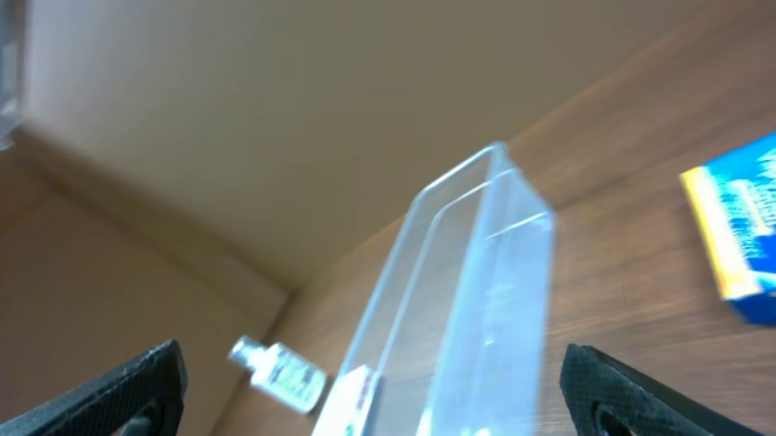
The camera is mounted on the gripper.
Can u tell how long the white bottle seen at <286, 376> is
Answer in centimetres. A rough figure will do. 14 centimetres
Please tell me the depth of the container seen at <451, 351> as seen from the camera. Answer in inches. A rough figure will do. 9 inches
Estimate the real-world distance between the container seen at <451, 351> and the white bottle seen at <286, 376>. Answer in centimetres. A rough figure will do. 38 centimetres
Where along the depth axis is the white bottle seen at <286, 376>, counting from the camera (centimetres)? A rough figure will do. 54 centimetres
